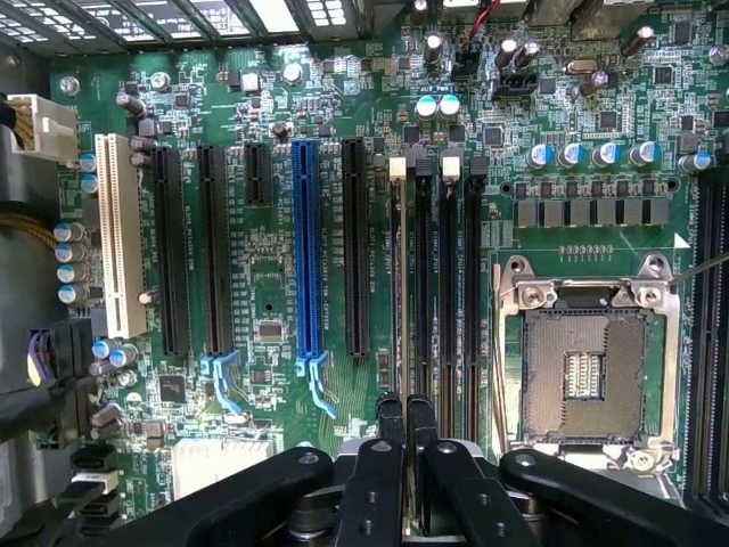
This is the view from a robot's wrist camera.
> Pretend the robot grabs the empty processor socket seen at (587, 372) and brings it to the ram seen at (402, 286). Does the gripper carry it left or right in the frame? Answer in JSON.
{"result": "left"}
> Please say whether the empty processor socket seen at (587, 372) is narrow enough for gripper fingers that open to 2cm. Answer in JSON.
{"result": false}
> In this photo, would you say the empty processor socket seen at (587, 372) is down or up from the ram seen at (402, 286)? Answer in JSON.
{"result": "down"}
